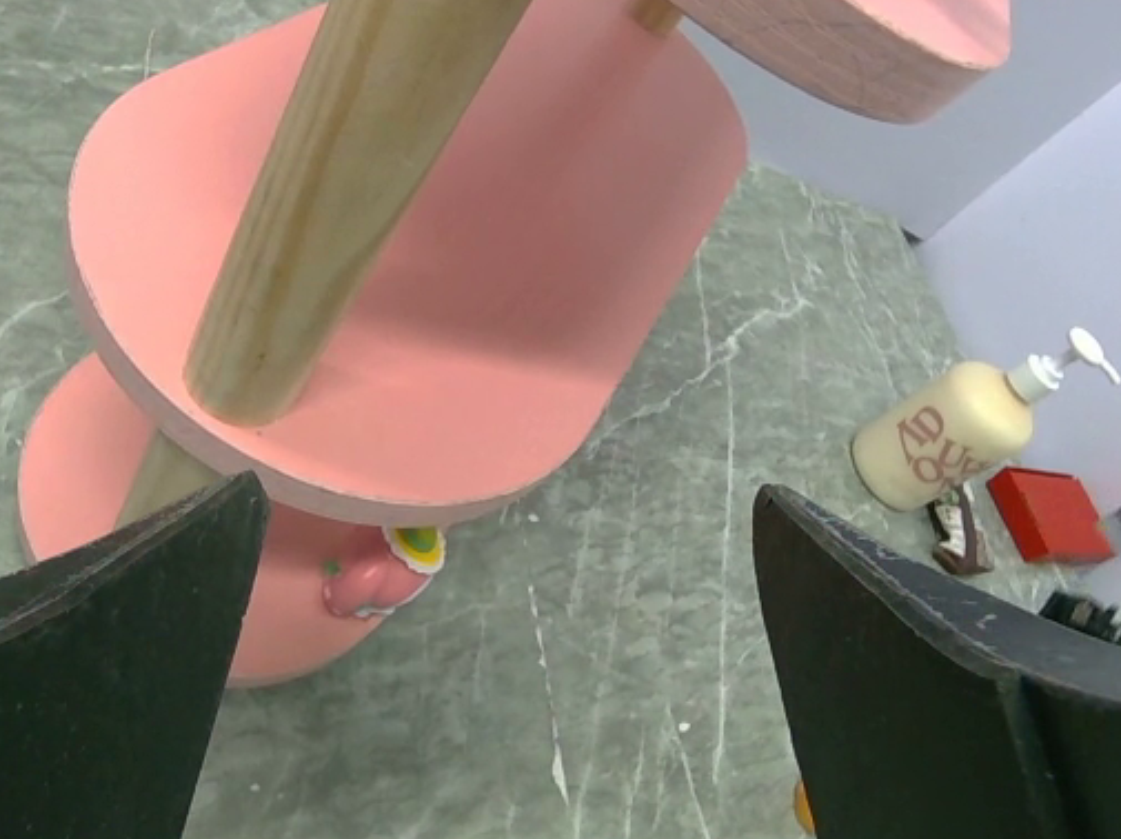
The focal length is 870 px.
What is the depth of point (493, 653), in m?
0.45
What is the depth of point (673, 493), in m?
0.58
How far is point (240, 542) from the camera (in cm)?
14.0
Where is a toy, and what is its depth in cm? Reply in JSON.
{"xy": [387, 234], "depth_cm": 17.9}
